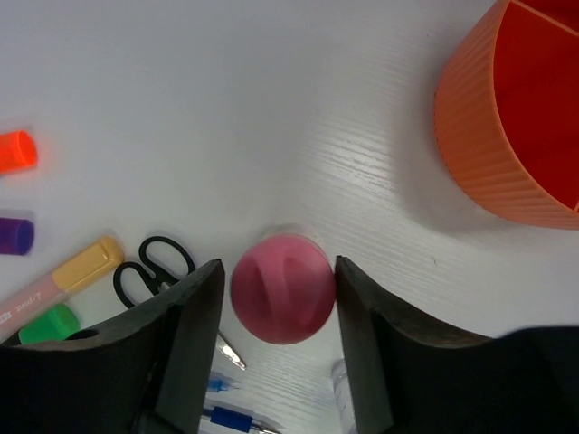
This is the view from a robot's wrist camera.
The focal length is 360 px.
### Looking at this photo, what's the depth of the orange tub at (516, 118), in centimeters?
21 cm

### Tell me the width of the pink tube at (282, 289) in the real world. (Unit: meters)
0.04 m

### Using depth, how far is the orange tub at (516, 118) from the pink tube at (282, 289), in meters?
0.18 m

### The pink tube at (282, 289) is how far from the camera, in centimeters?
13 cm

